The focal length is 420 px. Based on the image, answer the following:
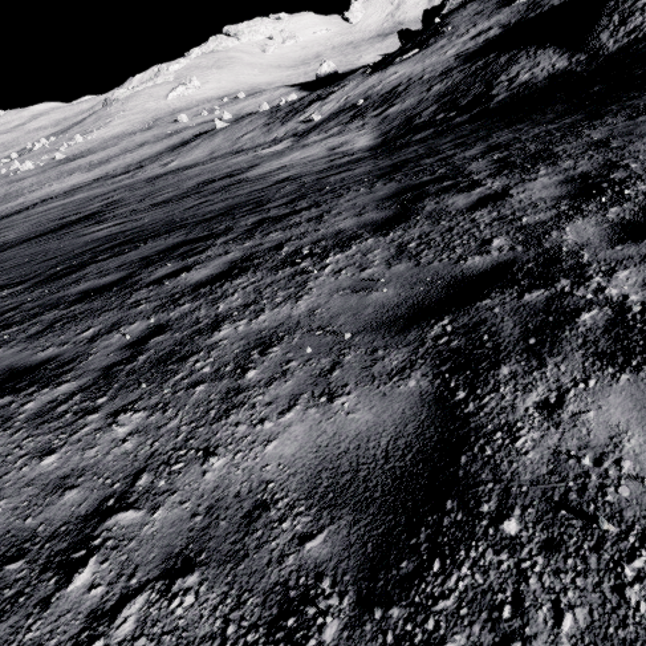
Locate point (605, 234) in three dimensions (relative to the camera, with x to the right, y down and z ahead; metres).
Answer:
(2.20, -0.69, 3.11)

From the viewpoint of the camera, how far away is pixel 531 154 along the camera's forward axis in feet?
21.0

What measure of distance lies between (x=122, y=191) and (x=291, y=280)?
3007 cm

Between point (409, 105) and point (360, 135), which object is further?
point (409, 105)

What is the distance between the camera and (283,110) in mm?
43418

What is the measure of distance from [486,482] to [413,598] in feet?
1.65

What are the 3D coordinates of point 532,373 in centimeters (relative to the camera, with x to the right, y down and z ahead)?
(104, 25, 200)

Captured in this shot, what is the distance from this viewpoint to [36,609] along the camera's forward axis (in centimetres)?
174

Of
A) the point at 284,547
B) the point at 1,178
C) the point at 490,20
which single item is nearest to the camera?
the point at 284,547

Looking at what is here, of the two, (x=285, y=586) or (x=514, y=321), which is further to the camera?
(x=514, y=321)

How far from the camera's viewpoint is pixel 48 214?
30691 millimetres

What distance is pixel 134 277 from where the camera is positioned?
627 cm

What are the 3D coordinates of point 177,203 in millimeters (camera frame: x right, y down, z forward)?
(-5164, -4300, 15849)

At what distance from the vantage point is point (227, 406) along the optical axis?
2.57 m

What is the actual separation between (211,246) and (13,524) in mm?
5098

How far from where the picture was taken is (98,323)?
4.78 m

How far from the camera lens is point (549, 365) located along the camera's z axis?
6.60ft

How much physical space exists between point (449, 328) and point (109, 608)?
6.90ft

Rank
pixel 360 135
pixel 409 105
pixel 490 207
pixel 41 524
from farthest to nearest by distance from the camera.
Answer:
pixel 409 105 > pixel 360 135 > pixel 490 207 > pixel 41 524

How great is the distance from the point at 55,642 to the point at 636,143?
7088 mm

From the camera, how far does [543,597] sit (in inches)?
46.9

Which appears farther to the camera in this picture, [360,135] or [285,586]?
[360,135]

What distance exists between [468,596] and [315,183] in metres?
10.6
